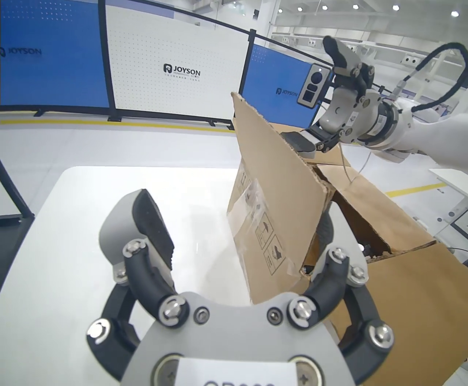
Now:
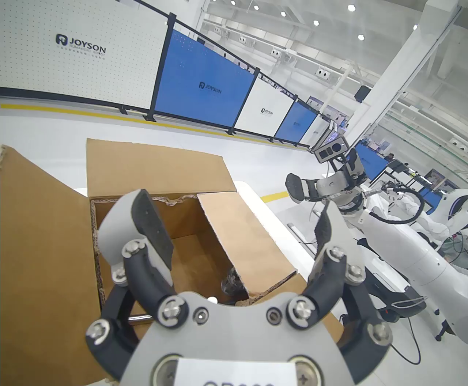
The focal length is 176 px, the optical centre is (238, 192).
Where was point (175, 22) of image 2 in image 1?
[255, 37]
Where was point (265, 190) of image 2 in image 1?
hidden
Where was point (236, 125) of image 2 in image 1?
hidden
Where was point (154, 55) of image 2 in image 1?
[237, 70]
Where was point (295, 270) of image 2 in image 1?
[435, 239]
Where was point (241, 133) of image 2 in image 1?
hidden
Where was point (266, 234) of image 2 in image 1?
[395, 205]
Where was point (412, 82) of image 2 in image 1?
out of view
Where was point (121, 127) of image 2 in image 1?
[210, 137]
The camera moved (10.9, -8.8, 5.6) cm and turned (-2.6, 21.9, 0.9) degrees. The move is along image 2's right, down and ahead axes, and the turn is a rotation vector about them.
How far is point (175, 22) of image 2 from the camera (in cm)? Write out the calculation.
Same point in image 1: (255, 37)
Lens distortion: too large to triangulate
Estimated depth ≈ 174.5 cm
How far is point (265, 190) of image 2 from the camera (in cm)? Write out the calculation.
Same point in image 1: hidden, so can't triangulate
Estimated depth ≈ 232.1 cm
